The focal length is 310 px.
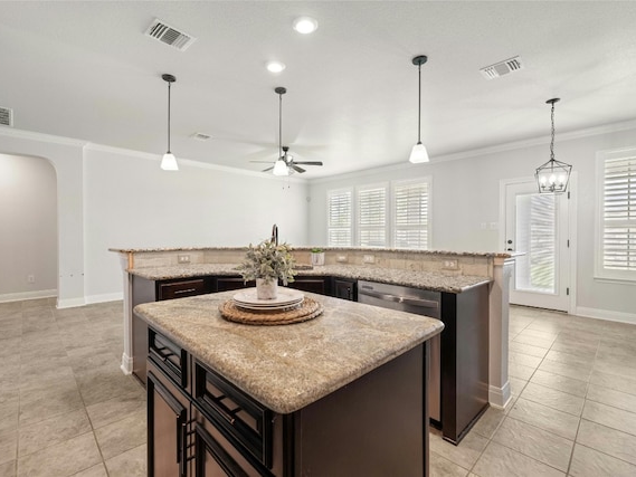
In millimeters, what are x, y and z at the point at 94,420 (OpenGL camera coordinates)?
(-1536, -1250, -2044)

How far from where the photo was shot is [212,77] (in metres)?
2.92

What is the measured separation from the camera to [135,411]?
2153 millimetres

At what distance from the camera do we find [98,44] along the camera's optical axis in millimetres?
2351

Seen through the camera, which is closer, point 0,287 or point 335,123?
point 335,123

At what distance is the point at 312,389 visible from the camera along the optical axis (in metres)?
0.74

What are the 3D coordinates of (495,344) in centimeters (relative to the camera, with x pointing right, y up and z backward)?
(128, -77, -226)

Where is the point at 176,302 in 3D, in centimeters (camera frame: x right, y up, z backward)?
(-74, -33, -157)

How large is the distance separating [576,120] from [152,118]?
18.5 ft

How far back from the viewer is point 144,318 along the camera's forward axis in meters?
1.35

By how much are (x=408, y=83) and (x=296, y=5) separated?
1.50 metres

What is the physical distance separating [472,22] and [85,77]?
11.2 feet

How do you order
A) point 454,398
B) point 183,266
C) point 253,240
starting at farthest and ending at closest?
point 253,240 > point 183,266 > point 454,398

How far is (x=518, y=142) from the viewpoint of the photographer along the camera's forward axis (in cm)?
512

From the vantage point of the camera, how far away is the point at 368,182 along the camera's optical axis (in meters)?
7.36

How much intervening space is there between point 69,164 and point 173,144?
66.1 inches

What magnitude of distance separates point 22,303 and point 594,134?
9.41 m

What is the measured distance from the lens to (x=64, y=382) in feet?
8.25

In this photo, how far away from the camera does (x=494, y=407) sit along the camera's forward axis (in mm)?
2291

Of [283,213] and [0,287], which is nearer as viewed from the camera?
[0,287]

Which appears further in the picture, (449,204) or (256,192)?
(256,192)

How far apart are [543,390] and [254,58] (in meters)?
3.63

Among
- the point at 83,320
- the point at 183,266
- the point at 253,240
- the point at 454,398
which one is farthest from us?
the point at 253,240
